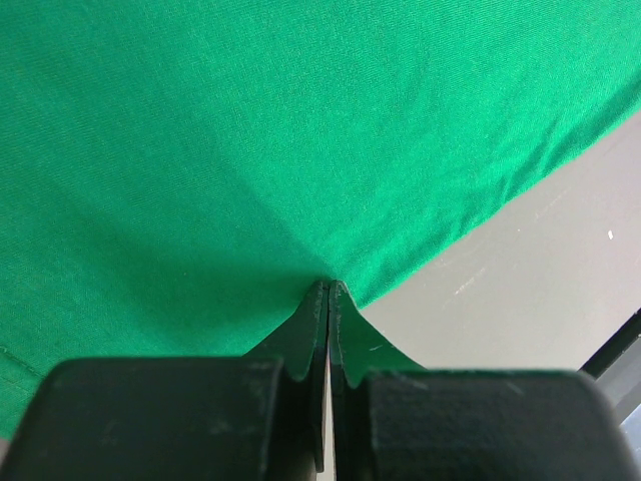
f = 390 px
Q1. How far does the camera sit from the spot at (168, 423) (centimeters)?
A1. around 3.1cm

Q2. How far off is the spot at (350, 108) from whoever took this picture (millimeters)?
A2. around 124mm

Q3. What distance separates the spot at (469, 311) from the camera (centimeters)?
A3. around 20.5cm

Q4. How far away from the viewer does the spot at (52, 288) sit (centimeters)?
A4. around 10.7cm

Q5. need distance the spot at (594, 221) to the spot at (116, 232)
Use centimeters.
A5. around 24.6cm

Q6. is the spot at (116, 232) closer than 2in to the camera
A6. no

